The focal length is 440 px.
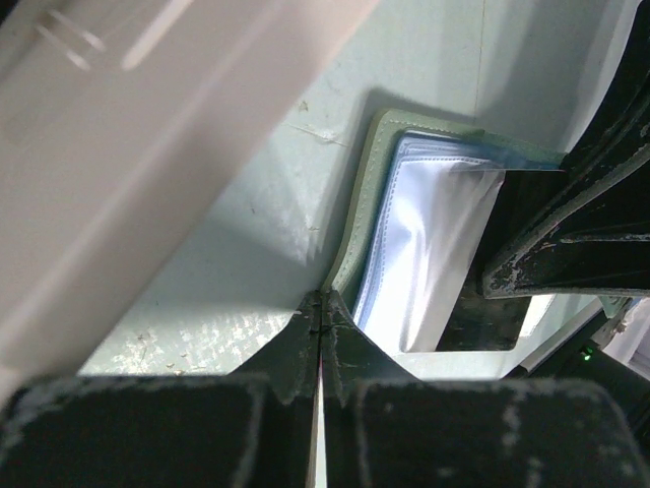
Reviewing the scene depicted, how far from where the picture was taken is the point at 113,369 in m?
0.115

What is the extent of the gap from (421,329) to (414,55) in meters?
0.109

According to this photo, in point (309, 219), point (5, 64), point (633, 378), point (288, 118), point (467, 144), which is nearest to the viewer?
point (5, 64)

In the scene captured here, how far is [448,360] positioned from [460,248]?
103 millimetres

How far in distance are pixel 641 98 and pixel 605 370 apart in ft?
1.005

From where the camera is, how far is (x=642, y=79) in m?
0.150

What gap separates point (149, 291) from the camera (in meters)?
0.110

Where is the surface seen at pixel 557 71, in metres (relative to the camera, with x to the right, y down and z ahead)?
(0.094, -0.070, 0.175)

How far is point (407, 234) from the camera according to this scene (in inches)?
6.07

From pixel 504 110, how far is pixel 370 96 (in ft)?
0.231

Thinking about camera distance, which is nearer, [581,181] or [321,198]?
[321,198]

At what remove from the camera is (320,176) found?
0.414ft

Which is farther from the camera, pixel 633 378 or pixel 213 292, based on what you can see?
pixel 633 378

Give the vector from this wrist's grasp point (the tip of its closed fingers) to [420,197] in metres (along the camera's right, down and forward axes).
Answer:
(0.034, -0.035, 0.001)

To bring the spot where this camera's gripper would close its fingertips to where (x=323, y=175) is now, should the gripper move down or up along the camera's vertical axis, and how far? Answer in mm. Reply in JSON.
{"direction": "up", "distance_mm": 39}

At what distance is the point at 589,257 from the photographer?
0.538ft

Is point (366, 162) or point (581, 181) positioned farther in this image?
point (581, 181)

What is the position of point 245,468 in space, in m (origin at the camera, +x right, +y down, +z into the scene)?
(-0.006, 0.016, 0.032)

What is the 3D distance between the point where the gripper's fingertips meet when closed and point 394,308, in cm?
3.5

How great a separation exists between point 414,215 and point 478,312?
67 mm

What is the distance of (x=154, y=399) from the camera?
3.3cm

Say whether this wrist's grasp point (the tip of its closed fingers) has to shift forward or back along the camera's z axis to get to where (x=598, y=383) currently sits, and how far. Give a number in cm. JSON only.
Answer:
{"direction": "forward", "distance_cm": 21.4}

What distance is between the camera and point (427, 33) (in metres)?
0.125

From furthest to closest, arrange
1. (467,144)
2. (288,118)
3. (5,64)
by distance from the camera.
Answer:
(467,144) → (288,118) → (5,64)

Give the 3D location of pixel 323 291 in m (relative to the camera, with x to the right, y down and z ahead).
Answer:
(0.000, 0.015, 0.143)

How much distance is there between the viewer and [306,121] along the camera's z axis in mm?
115

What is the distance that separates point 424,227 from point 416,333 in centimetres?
5.2
